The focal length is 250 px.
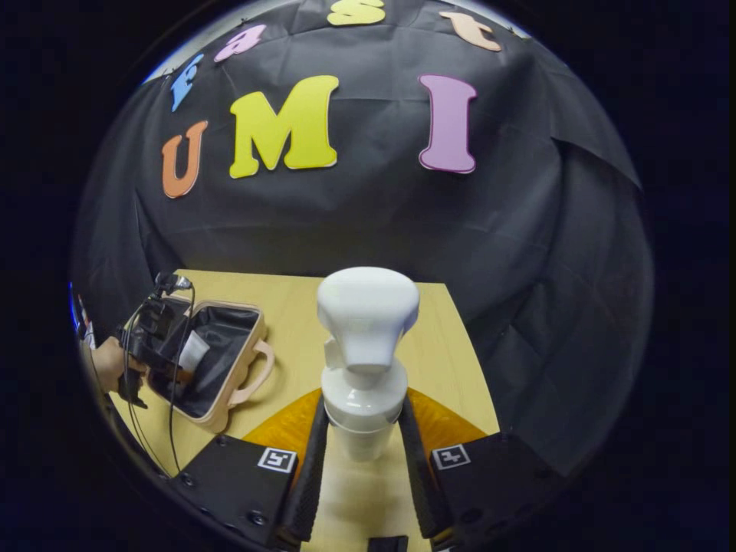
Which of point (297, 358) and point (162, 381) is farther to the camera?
point (297, 358)

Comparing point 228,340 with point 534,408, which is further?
point 534,408

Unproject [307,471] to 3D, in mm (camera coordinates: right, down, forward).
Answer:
(-20, 72, 56)

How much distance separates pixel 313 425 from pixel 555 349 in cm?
99.8

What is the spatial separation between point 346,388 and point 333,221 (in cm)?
65.7

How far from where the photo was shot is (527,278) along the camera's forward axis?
2.671 feet

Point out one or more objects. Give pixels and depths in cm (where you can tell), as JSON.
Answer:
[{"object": "wooden table", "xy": [441, 359], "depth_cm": 48.5}, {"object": "suitcase", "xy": [246, 380]}, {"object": "white pump bottle", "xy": [364, 338], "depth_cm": 7.6}]

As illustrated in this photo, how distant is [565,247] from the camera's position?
26.95 inches

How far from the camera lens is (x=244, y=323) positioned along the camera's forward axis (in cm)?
49.6

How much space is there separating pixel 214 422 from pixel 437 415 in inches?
14.54

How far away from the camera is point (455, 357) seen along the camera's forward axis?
492mm

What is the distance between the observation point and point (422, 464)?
60 mm

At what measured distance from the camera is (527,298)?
873 millimetres

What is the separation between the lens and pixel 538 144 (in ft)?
1.891

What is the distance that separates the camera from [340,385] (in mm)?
100

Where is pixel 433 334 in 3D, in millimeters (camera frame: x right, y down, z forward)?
(155, 152, 562)

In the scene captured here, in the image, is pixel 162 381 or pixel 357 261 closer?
pixel 162 381

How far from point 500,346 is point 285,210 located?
3.611 ft
